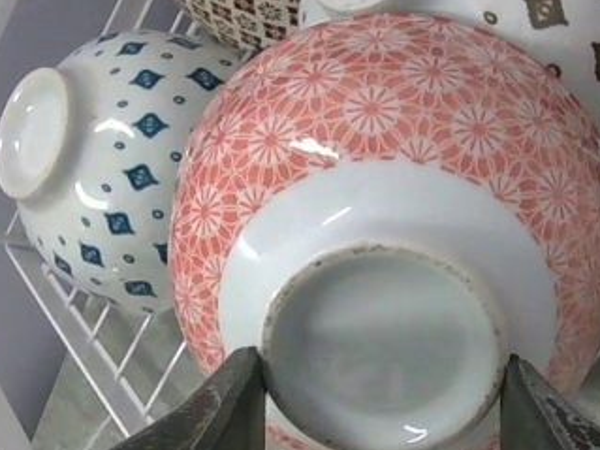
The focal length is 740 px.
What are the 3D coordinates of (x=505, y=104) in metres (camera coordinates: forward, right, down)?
(0.145, 0.041, -0.024)

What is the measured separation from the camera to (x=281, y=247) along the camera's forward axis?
142 millimetres

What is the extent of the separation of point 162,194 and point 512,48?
141 mm

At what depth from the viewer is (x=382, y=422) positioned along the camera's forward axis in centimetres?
14.2

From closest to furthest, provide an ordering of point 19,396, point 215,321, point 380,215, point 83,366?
point 380,215 < point 215,321 < point 83,366 < point 19,396

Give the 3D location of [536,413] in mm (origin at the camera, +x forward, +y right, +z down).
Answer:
(111, 37, 30)

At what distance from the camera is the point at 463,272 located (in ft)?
0.424

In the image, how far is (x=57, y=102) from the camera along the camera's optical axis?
0.273m

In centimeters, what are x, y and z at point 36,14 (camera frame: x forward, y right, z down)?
(37.1, -12.2, -9.8)

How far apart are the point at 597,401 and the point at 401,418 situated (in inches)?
4.24

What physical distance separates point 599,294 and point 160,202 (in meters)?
0.162

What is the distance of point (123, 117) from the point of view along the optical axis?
26.6 centimetres

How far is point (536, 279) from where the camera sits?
0.138 m

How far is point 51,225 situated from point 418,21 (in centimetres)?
16.8

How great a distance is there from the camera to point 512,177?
13.9cm

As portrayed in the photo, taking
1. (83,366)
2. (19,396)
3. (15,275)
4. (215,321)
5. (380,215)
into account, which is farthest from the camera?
(19,396)

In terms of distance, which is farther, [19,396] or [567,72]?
[19,396]

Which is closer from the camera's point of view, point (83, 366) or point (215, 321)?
point (215, 321)

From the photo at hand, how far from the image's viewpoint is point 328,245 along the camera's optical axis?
0.137m

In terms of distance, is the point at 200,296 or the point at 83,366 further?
the point at 83,366

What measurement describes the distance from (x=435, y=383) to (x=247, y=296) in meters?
0.041

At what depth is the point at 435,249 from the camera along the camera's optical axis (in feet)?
0.428
